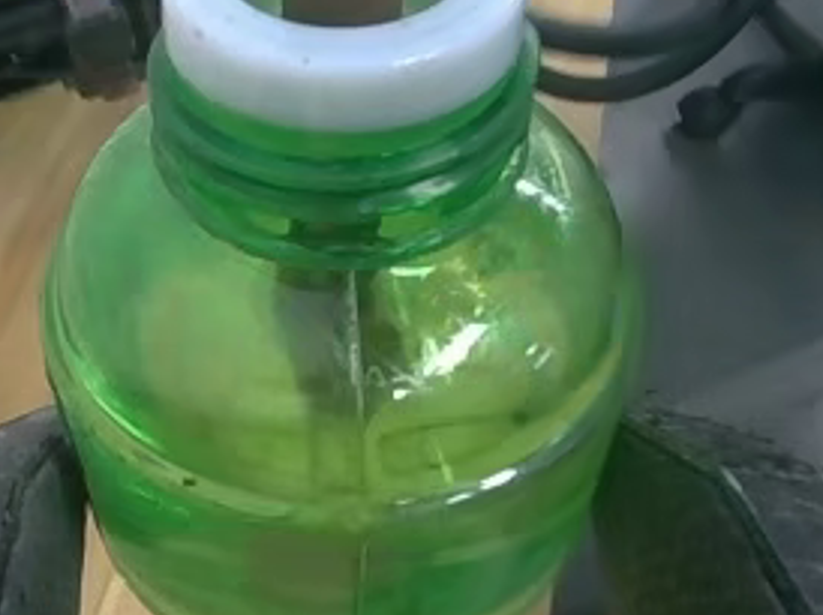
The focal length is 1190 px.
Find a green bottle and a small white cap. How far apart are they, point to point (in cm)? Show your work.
Green bottle: at (340, 304), depth ≈ 7.5 cm
Small white cap: at (413, 70), depth ≈ 6.5 cm
Offset in the image plane ≈ 1.3 cm
Depth offset = 7.5 − 6.5 = 1.0 cm
Distance = √(offset in the image plane² + depth offset²) = √(1.3² + 1.0²) = 1.6 cm
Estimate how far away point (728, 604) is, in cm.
7.2
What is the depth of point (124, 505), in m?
0.086
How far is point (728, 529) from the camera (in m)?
0.072
